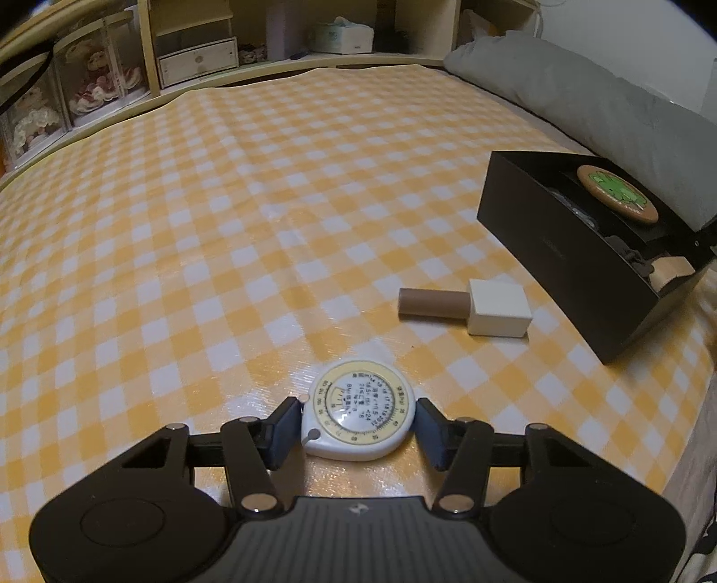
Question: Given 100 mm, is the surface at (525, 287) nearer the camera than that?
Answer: no

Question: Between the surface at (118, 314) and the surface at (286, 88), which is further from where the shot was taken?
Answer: the surface at (286, 88)

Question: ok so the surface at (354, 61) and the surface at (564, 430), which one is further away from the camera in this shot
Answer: the surface at (354, 61)

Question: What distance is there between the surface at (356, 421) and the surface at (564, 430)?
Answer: 123 mm

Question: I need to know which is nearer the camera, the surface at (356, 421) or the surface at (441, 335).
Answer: the surface at (356, 421)

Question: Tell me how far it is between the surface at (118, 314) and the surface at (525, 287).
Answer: 305 mm

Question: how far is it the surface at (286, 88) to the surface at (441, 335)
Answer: 519 mm

